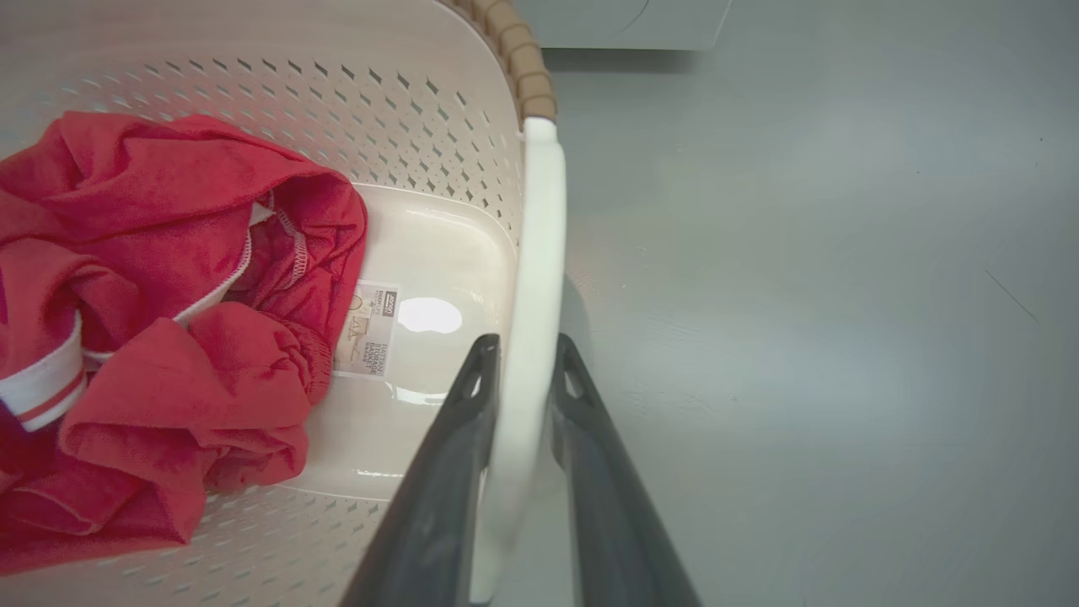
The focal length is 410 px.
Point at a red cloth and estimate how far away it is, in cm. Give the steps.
Location: (129, 195)
Endpoints: (183, 119), (183, 542)
Apparent span = 542 - 119 = 423 px
Real span ≈ 19.9 cm
Distance from the camera = focal length * real span / apparent span = 410 * 19.9 / 423 = 19.3 cm
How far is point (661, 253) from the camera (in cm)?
23.8
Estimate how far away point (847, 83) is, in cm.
22.8
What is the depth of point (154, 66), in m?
0.176
